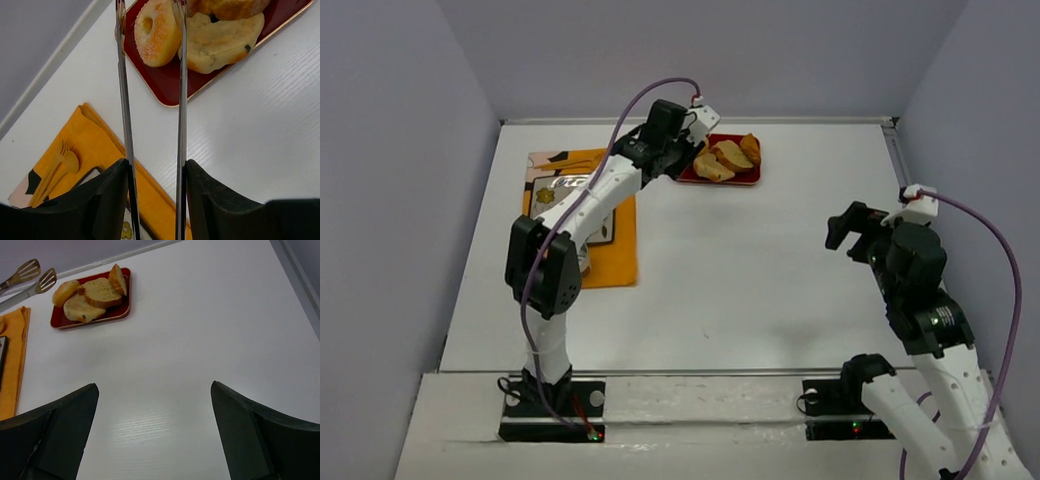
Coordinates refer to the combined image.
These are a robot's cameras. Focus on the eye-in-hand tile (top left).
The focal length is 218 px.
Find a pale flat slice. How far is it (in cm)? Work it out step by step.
Pixel: (222, 36)
Edges: (187, 43), (255, 43)
Size in pixels = 255 - 187 = 68 px
Actual size ≈ 7.6 cm
Distance = focal length × actual size / size in pixels = 218 × 7.6 / 68 = 24.4 cm
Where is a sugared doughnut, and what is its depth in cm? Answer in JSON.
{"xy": [155, 30], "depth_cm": 24.9}
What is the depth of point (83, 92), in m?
0.380
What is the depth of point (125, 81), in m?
0.348
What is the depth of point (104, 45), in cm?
36.0
